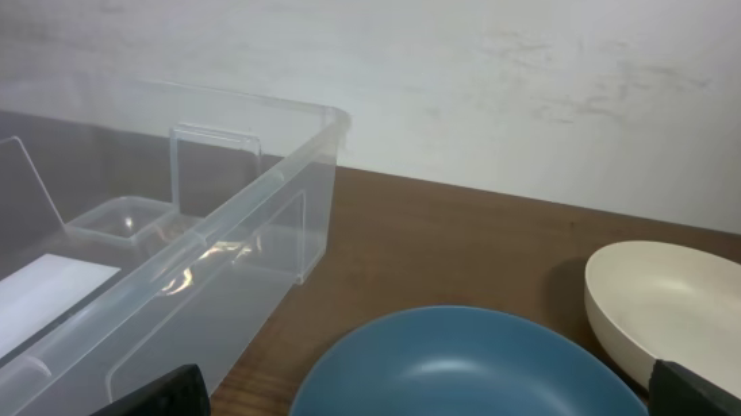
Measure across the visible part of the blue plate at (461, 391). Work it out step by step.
True size ≈ 19.4 cm
Edge pixels: (299, 388), (630, 388)
Apparent size = 630 − 299 = 331 px
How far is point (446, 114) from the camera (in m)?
0.581
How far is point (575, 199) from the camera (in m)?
0.602
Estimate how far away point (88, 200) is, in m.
0.430
